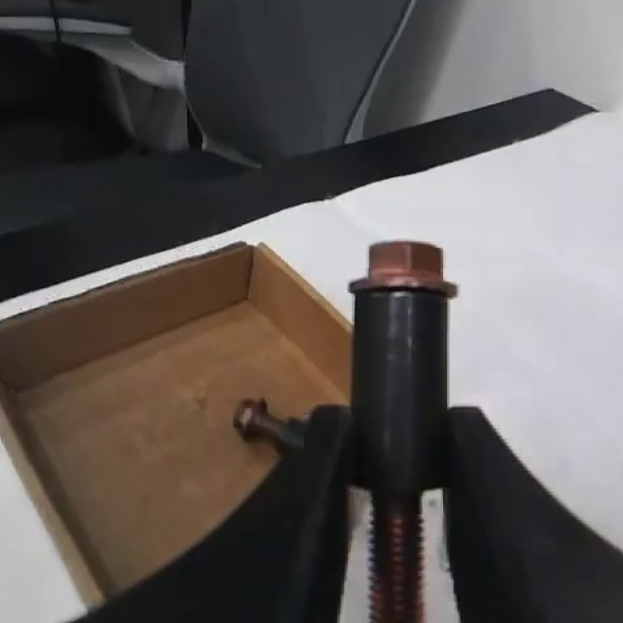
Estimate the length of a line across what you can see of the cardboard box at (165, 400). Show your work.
Actual span ≈ 15.3 cm
Endpoints: (21, 475), (336, 312)
Span in pixels = sqrt((336 - 21)^2 + (475 - 312)^2) = 355 px
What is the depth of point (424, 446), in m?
0.106
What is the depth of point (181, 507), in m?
0.276
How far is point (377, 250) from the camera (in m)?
0.118
